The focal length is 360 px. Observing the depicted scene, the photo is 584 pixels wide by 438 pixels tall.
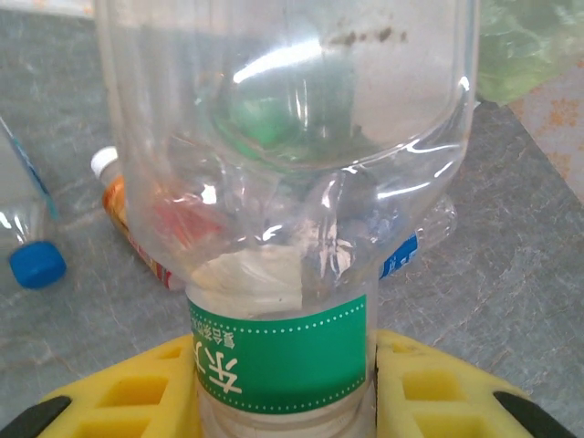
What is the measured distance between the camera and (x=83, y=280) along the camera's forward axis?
28.6 centimetres

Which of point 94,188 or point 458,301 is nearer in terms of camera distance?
point 94,188

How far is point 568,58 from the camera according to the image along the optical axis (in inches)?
9.50

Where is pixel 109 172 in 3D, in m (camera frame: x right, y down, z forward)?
(-0.151, -0.040, 0.302)

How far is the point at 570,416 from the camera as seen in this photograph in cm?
34.8

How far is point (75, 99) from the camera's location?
0.378 meters

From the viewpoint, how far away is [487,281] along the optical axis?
1.342 feet

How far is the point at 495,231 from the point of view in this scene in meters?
0.459

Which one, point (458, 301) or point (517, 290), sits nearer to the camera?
point (458, 301)

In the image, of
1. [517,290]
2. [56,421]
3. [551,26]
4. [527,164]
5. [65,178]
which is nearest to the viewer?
[56,421]

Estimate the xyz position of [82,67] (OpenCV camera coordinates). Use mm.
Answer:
(-233, -172, 404)

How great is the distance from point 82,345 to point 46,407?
23.9 centimetres

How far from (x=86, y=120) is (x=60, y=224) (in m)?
0.124

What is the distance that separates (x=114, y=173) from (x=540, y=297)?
1.572ft

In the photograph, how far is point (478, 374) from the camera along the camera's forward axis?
0.068 meters

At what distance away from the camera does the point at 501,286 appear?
1.348 ft
